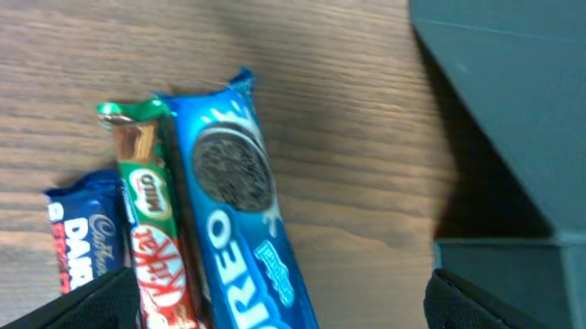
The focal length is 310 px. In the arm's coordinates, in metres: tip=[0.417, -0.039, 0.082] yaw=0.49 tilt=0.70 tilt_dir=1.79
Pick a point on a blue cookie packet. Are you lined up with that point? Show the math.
Blue cookie packet: at (263, 310)
Spot straight below the gripper: (252, 270)
Error right in the image: about 0.005 m
Error up in the image: about -0.018 m
Image right, in the arm's axes = (cos(yaw), sin(yaw)) = (cos(0.49), sin(0.49)) = (0.882, 0.471)
Image up, in the arm's axes = (-sin(yaw), cos(yaw)) = (-0.471, 0.882)
Move = error right * image right + error up * image up = 0.005 * (0.882, 0.471) + (-0.018) * (-0.471, 0.882) = (0.013, -0.014) m
Target = tip + move = (0.417, -0.039) + (0.013, -0.014) = (0.430, -0.053) m
Distance to move = sqrt(0.013^2 + (-0.014)^2) = 0.019 m
Lined up (within 0.02 m)? 0.019 < 0.02, so yes
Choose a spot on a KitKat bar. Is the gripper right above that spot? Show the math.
KitKat bar: at (173, 327)
Spot straight below the gripper: (252, 270)
Error right in the image: about -0.035 m
Error up in the image: about -0.028 m
Image right, in the arm's axes = (cos(yaw), sin(yaw)) = (cos(0.49), sin(0.49)) = (0.882, 0.471)
Image up, in the arm's axes = (-sin(yaw), cos(yaw)) = (-0.471, 0.882)
Move = error right * image right + error up * image up = -0.035 * (0.882, 0.471) + (-0.028) * (-0.471, 0.882) = (-0.018, -0.041) m
Target = tip + move = (0.417, -0.039) + (-0.018, -0.041) = (0.399, -0.080) m
Distance to move = sqrt((-0.018)^2 + (-0.041)^2) = 0.045 m
Lined up (within 0.02 m)? 0.045 >= 0.02, so no
